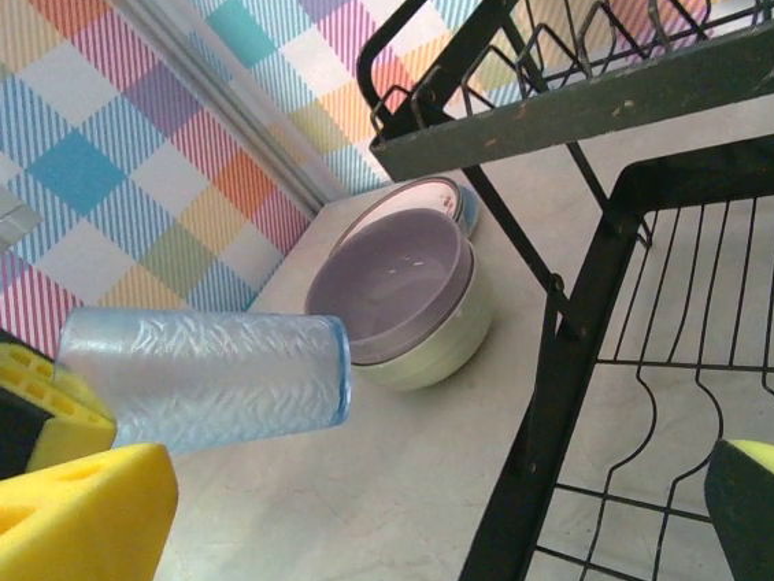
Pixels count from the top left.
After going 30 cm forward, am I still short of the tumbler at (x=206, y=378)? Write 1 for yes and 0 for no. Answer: 0
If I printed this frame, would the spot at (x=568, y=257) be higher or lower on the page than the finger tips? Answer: Higher.
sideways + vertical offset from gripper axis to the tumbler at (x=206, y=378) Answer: 11.8 cm to the left, then 9.9 cm down.
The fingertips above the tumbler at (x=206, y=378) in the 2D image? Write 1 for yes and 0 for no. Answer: 0.
